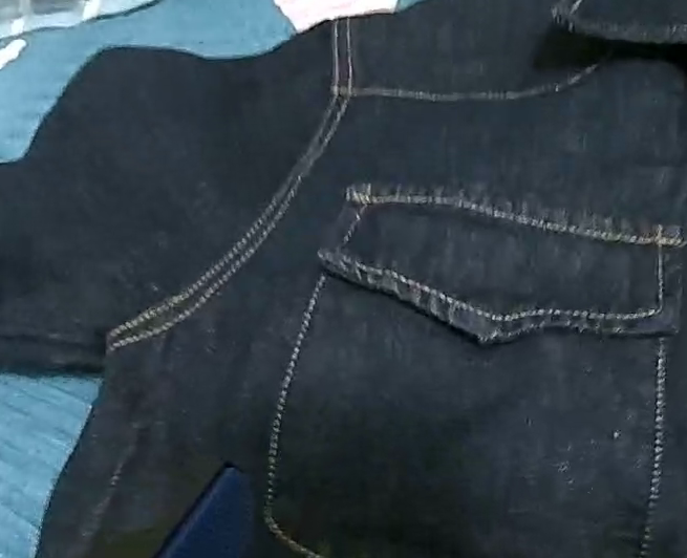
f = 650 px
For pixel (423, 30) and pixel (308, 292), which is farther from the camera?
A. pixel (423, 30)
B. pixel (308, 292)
A
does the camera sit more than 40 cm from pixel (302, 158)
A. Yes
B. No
B
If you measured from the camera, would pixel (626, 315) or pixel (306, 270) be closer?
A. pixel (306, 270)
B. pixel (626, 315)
B
